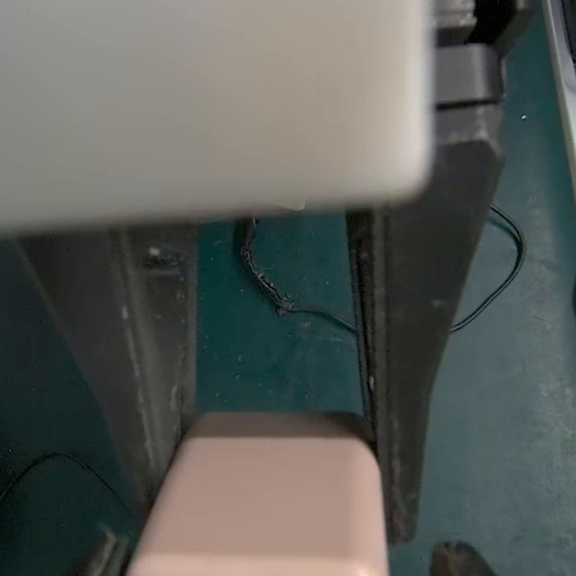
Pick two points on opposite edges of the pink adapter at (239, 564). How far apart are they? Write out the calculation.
Actual size ≈ 3.8 cm
Opposite edges: (129, 564), (387, 564)
Size in pixels = 387 − 129 = 258 px
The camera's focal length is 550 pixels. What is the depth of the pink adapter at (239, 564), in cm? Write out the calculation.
Distance = focal length × actual size ÷ size in pixels = 550 × 3.8 ÷ 258 = 8.1 cm
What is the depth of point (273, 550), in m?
0.081
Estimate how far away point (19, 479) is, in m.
0.331
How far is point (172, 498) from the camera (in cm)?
9.2
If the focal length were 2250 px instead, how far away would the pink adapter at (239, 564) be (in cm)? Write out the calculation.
Distance = focal length × actual size ÷ size in pixels = 2250 × 3.8 ÷ 258 = 33.1 cm
